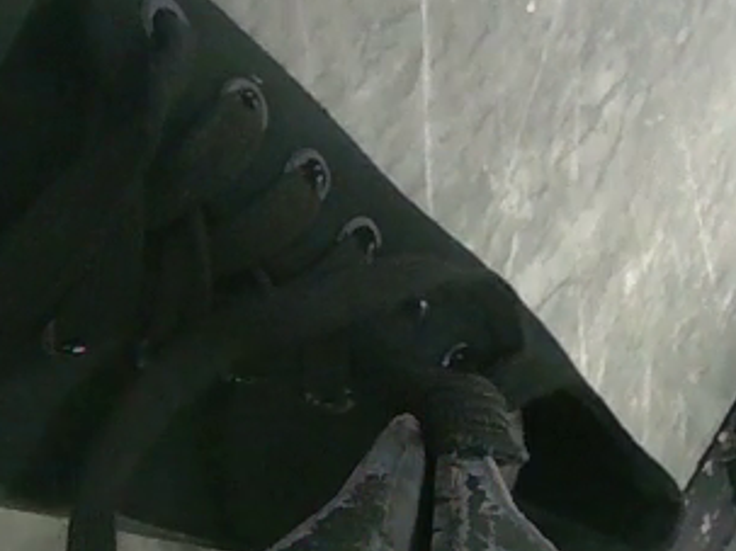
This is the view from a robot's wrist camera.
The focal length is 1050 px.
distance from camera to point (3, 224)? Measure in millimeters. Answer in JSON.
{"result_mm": 142}
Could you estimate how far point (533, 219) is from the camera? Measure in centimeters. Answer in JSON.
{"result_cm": 31.9}
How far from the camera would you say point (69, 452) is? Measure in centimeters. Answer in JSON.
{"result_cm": 16.9}
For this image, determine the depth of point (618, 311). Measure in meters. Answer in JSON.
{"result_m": 0.372}
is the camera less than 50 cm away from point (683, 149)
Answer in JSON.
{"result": true}
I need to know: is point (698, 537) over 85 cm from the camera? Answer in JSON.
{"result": false}
